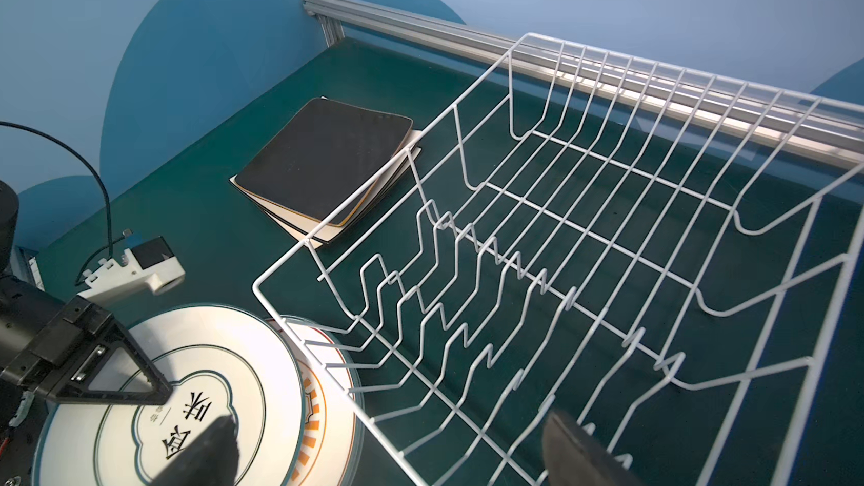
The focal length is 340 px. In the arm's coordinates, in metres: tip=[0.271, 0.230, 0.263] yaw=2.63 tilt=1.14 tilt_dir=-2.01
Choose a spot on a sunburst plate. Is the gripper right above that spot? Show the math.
Sunburst plate: at (319, 431)
Spot straight below the gripper: (418, 480)
Offset right in the picture ≈ -0.094 m
Offset up in the picture ≈ 0.043 m
Picture right, in the arm's axes = (cos(yaw), sin(yaw)) = (cos(2.63), sin(2.63)) = (-0.872, 0.490)
Picture up, in the arm's axes = (-sin(yaw), cos(yaw)) = (-0.490, -0.872)
Move = offset right × picture right + offset up × picture up = -0.094 × (-0.872, 0.490) + 0.043 × (-0.490, -0.872) = (0.061, -0.084) m
New position = tip + move = (0.271, 0.230) + (0.061, -0.084) = (0.332, 0.146) m
Length of the move = √(0.061² + (-0.084)²) = 0.104 m
Lined up (within 0.02 m)? 0.104 ≥ 0.02, so no
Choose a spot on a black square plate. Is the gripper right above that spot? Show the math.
Black square plate: at (330, 164)
Spot straight below the gripper: (418, 480)
Offset right in the picture ≈ -0.103 m
Offset up in the picture ≈ 0.354 m
Picture right, in the arm's axes = (cos(yaw), sin(yaw)) = (cos(2.63), sin(2.63)) = (-0.872, 0.490)
Picture up, in the arm's axes = (-sin(yaw), cos(yaw)) = (-0.490, -0.872)
Move = offset right × picture right + offset up × picture up = -0.103 × (-0.872, 0.490) + 0.354 × (-0.490, -0.872) = (-0.084, -0.359) m
New position = tip + move = (0.271, 0.230) + (-0.084, -0.359) = (0.187, -0.129) m
Length of the move = √((-0.084)² + (-0.359)²) = 0.369 m
Lined up (within 0.02 m)? 0.369 ≥ 0.02, so no
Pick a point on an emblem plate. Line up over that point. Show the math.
Emblem plate: at (249, 357)
Spot straight below the gripper: (418, 480)
Offset right in the picture ≈ -0.156 m
Offset up in the picture ≈ 0.097 m
Picture right, in the arm's axes = (cos(yaw), sin(yaw)) = (cos(2.63), sin(2.63)) = (-0.872, 0.490)
Picture up, in the arm's axes = (-sin(yaw), cos(yaw)) = (-0.490, -0.872)
Move = offset right × picture right + offset up × picture up = -0.156 × (-0.872, 0.490) + 0.097 × (-0.490, -0.872) = (0.089, -0.161) m
New position = tip + move = (0.271, 0.230) + (0.089, -0.161) = (0.360, 0.069) m
Length of the move = √(0.089² + (-0.161)²) = 0.184 m
Lined up to begin with (within 0.02 m)? 0.184 ≥ 0.02, so no
